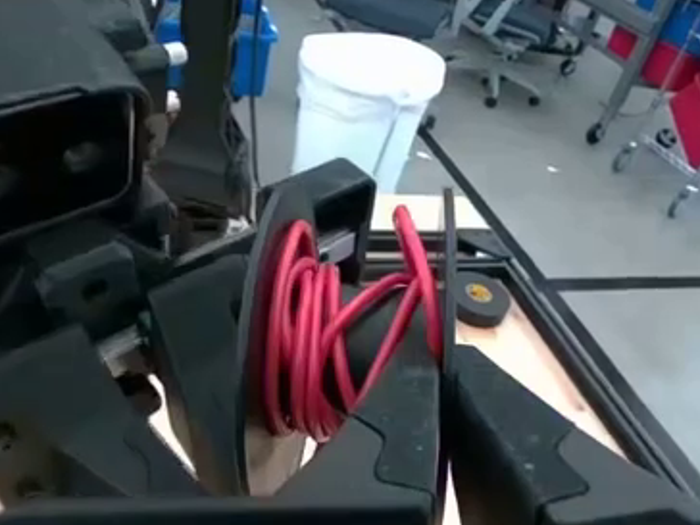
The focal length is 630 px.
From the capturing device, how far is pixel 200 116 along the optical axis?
53.0cm

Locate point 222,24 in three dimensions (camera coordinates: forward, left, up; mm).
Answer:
(481, 97, 183)

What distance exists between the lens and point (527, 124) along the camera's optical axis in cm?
340.1

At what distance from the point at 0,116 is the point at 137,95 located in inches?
1.08

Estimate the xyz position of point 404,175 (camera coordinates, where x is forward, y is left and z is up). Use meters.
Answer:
(2.605, -0.234, 0.363)

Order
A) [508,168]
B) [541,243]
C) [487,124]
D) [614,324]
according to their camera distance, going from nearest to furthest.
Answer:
[614,324] < [541,243] < [508,168] < [487,124]

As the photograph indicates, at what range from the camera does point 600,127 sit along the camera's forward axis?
3.364 meters

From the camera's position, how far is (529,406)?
78mm

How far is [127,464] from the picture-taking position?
13.1cm

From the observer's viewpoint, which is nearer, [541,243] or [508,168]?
[541,243]

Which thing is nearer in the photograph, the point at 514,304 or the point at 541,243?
the point at 514,304

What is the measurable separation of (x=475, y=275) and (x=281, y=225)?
0.622 meters

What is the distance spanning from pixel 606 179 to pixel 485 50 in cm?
122.5

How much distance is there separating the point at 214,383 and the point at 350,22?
290.3 cm

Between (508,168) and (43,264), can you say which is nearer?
(43,264)

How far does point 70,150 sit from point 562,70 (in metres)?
4.591

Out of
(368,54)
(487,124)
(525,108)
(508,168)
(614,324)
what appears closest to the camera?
(368,54)

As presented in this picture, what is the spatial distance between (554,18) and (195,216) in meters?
3.472

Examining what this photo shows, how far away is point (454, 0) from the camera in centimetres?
284.1

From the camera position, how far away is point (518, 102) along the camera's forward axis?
365.1 cm

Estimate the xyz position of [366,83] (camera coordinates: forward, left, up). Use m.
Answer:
(1.693, -0.047, 0.487)

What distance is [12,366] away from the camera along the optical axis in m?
0.132

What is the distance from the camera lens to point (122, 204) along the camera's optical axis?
163 millimetres
